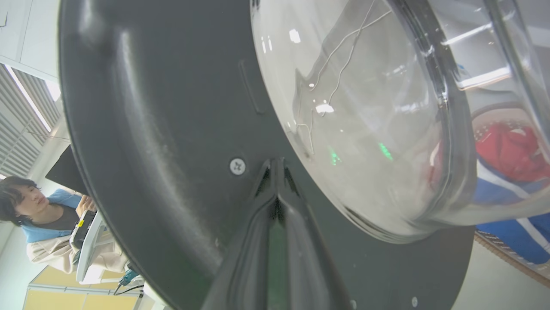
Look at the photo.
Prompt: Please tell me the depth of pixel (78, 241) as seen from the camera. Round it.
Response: around 106 centimetres

